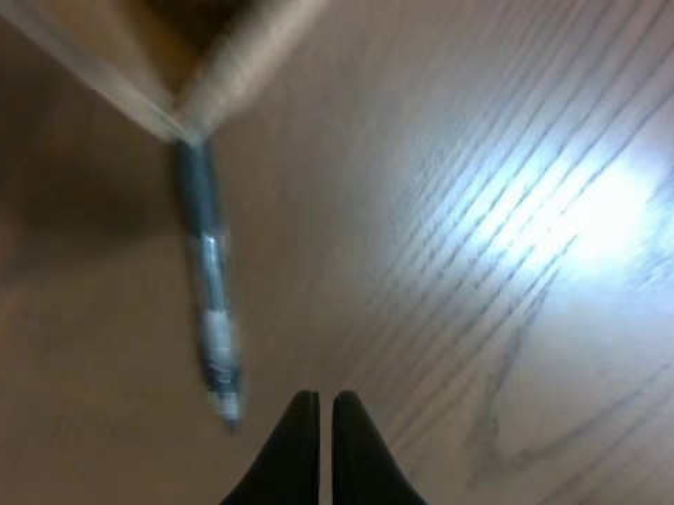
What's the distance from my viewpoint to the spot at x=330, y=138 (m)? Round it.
0.16

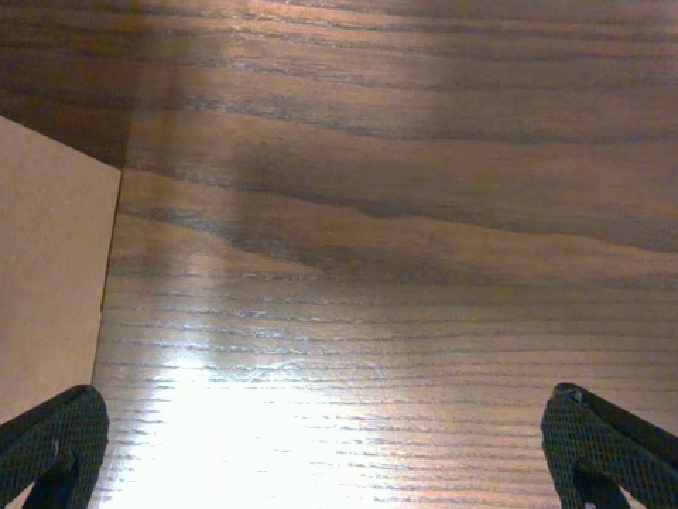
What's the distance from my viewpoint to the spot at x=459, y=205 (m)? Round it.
0.15

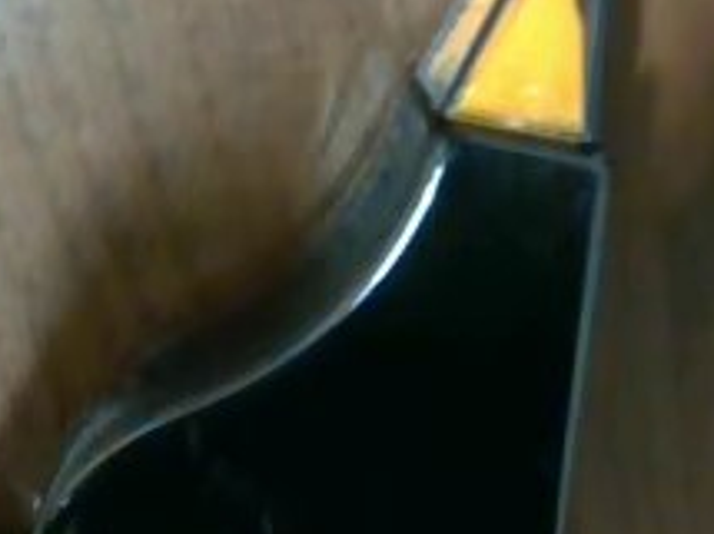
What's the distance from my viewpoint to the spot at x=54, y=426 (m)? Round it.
0.09

